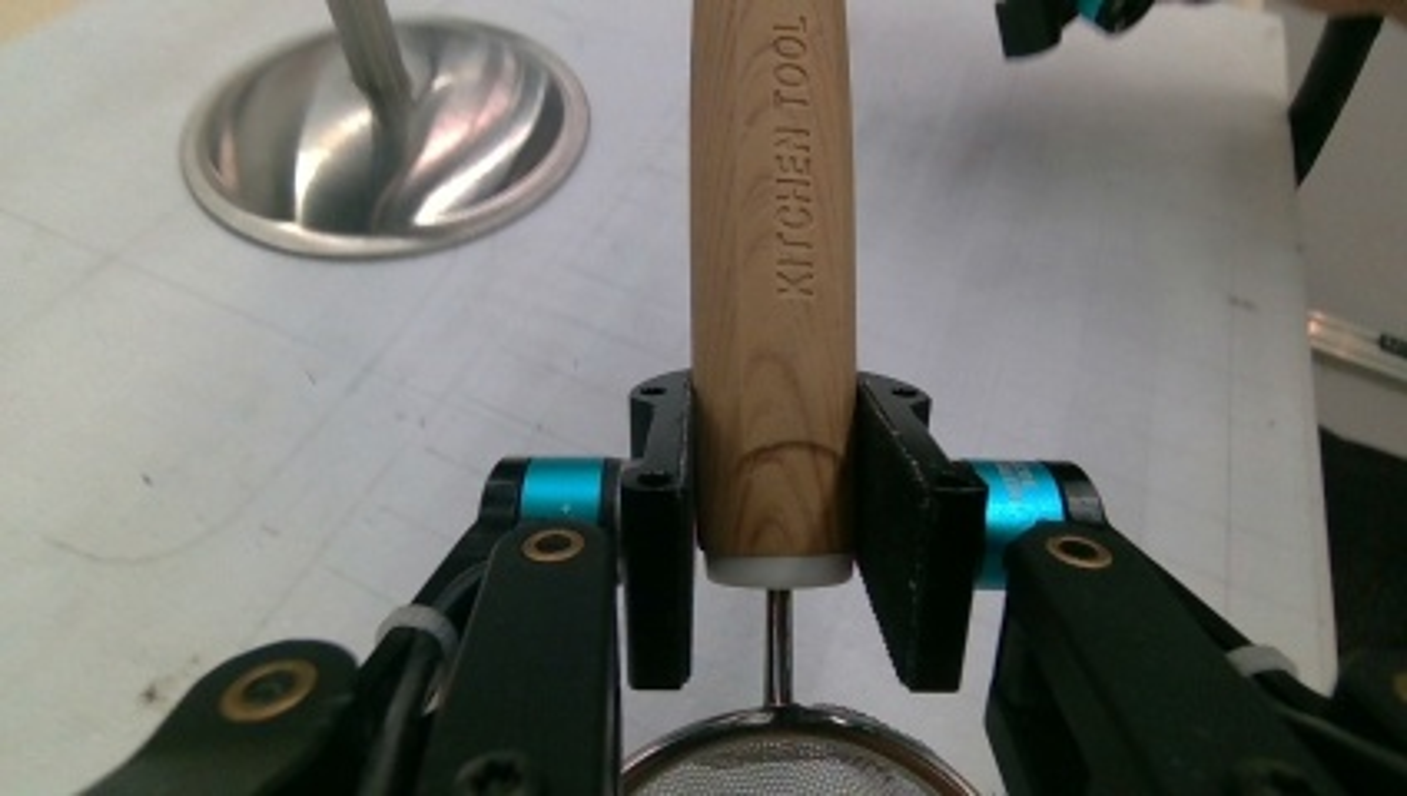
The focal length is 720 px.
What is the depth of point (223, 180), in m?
0.25
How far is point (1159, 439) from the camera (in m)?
0.22
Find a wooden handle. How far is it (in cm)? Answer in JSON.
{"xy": [768, 170], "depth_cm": 8.7}
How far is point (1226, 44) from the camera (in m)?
0.36
